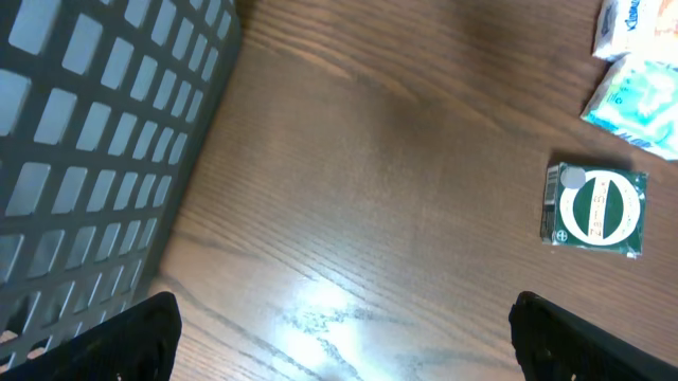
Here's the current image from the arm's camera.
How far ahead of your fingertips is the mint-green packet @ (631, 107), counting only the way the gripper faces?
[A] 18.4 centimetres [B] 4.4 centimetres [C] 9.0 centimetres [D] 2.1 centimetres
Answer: [A] 18.4 centimetres
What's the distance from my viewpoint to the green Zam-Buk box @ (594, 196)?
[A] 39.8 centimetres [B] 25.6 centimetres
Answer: [B] 25.6 centimetres
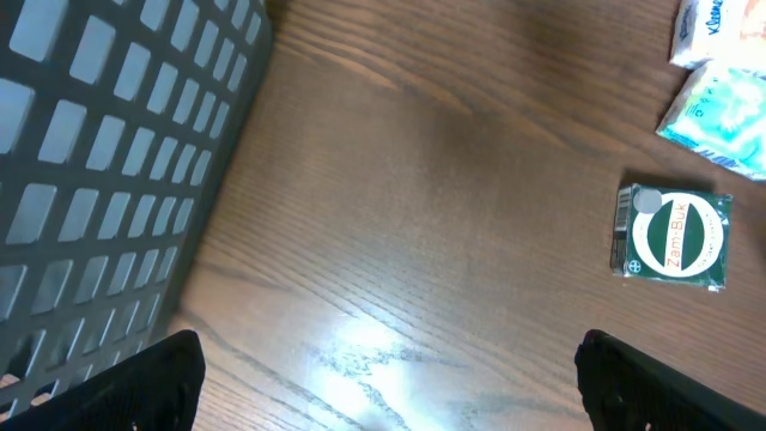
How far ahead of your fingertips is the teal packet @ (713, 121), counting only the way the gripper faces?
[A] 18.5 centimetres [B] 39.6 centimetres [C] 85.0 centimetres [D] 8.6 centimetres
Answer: [A] 18.5 centimetres
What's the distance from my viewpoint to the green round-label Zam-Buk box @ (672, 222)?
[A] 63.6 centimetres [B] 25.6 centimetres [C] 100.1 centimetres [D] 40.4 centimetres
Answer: [B] 25.6 centimetres
